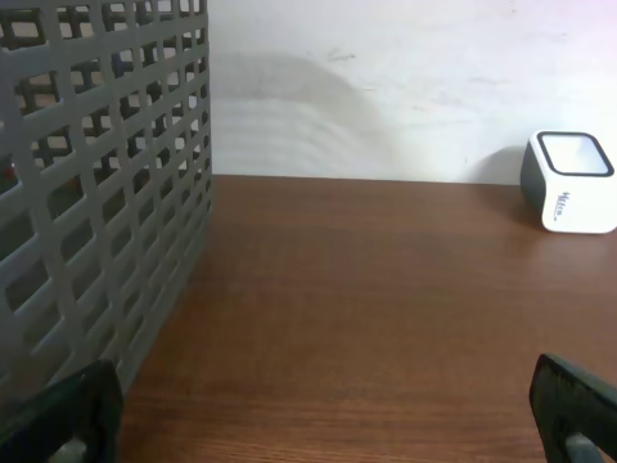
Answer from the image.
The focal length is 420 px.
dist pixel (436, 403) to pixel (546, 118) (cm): 44.7
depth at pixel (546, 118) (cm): 54.9
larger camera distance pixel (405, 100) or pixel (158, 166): pixel (405, 100)
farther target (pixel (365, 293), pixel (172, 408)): pixel (365, 293)
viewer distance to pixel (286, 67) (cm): 56.3
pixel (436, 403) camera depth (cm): 28.5
